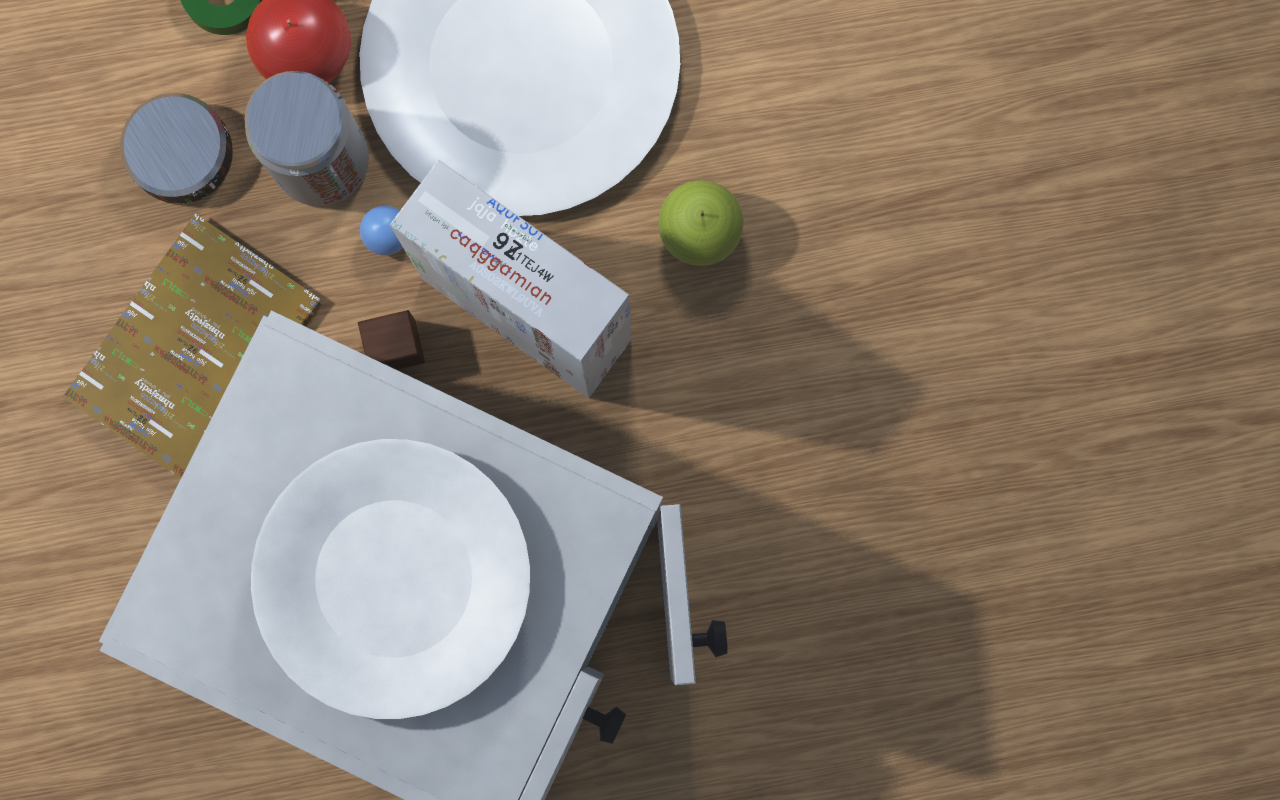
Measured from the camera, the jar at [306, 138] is 1.50 meters away.
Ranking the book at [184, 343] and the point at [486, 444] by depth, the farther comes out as the book at [184, 343].
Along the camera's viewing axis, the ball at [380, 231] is 1.59 meters out.
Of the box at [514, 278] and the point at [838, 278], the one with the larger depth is the point at [838, 278].
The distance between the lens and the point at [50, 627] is 1.59 meters.
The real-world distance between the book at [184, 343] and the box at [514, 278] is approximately 0.34 meters.
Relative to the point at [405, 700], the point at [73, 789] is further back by 0.22 meters.
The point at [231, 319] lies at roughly 1.61 meters from the camera.
